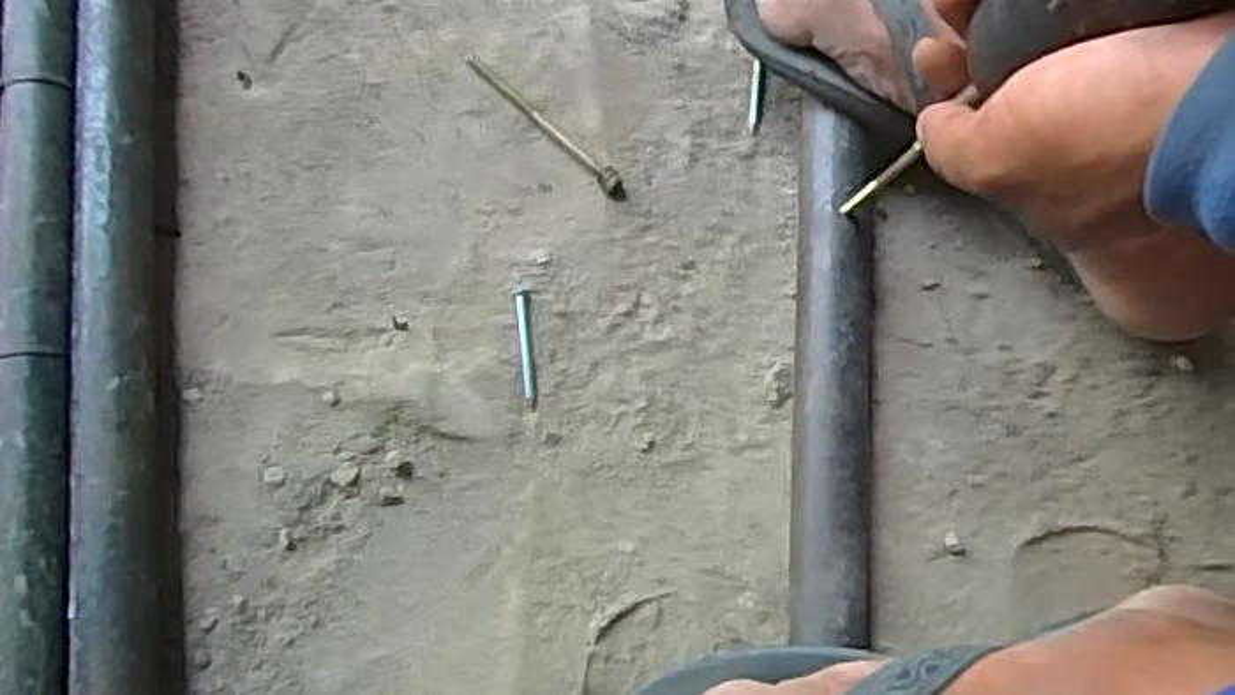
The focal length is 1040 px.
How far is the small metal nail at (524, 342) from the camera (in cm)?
44.1
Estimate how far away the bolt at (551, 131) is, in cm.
46.4
